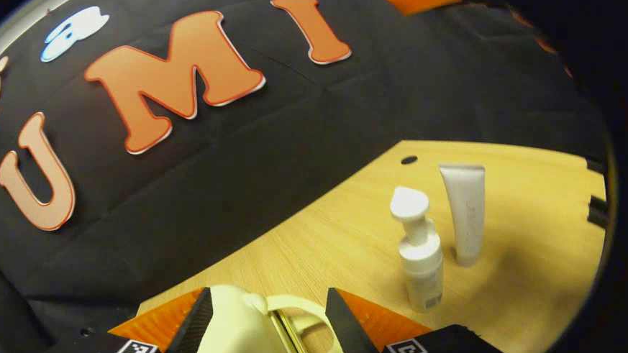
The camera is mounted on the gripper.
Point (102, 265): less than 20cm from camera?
No.
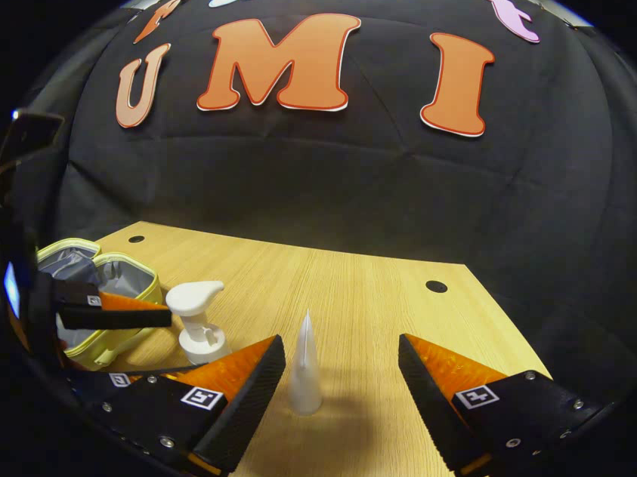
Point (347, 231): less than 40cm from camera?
No.
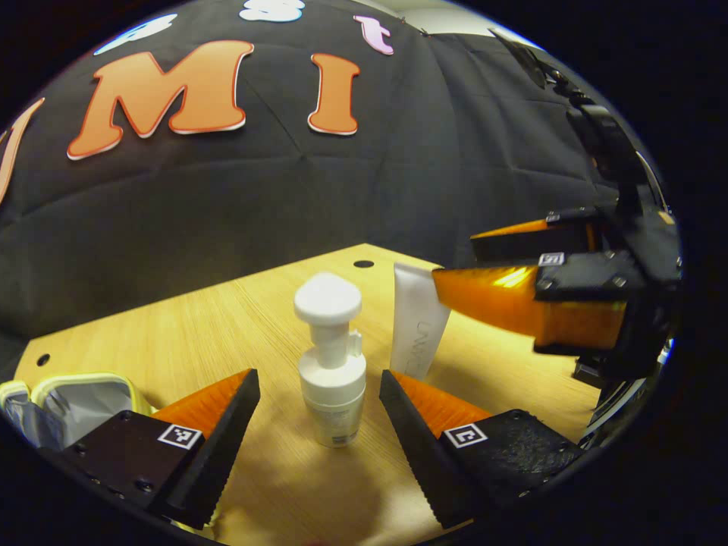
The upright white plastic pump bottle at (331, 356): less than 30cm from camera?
Yes.
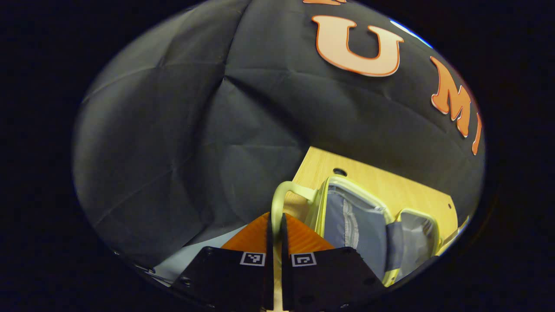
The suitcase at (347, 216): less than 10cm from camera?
No.
